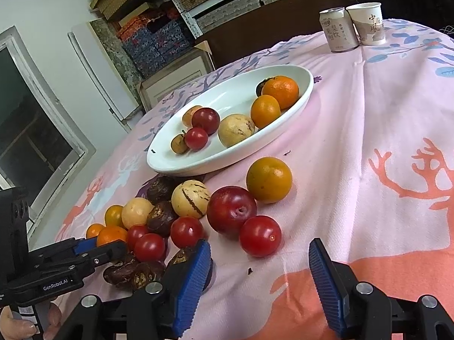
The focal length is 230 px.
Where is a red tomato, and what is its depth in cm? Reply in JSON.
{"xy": [260, 235], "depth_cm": 14.8}
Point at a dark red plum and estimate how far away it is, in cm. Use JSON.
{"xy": [232, 210], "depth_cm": 16.8}
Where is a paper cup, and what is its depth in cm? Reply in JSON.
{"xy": [370, 23], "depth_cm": 31.9}
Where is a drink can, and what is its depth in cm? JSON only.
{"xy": [338, 29], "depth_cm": 35.6}
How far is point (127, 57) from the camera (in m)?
1.359
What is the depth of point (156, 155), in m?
0.316
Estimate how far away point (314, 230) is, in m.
0.152
